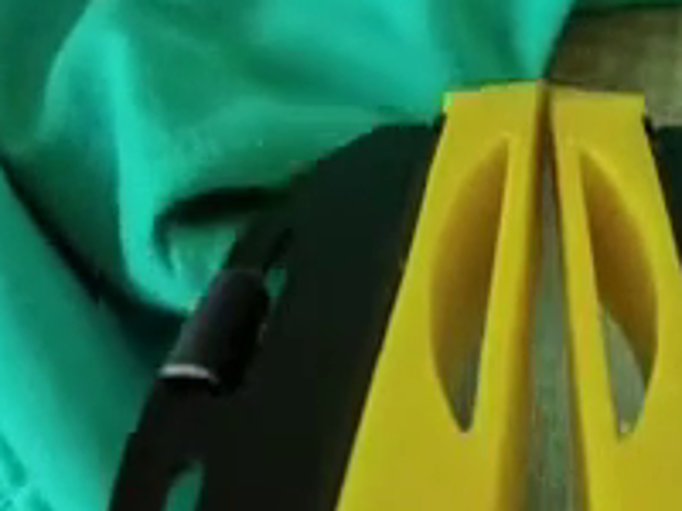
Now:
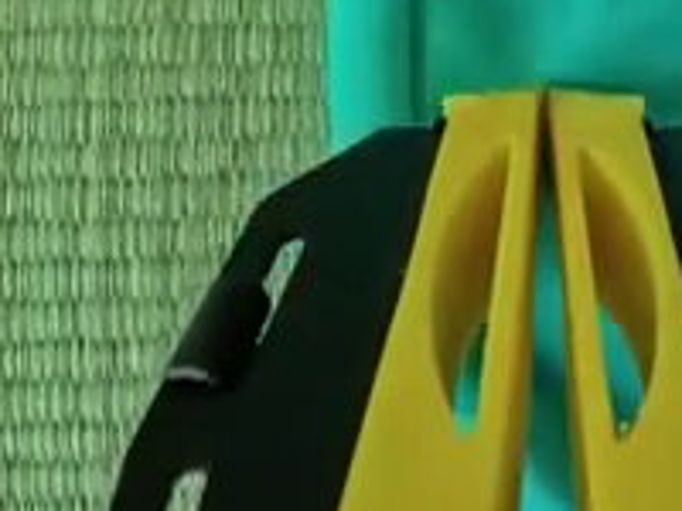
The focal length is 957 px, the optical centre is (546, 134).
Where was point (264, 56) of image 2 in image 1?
out of view
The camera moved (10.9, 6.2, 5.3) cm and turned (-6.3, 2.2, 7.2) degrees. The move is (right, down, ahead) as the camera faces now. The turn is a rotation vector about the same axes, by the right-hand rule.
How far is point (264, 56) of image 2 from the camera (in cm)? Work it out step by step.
In image 1: out of view, so can't triangulate
Depth by eye ≈ 19.0 cm
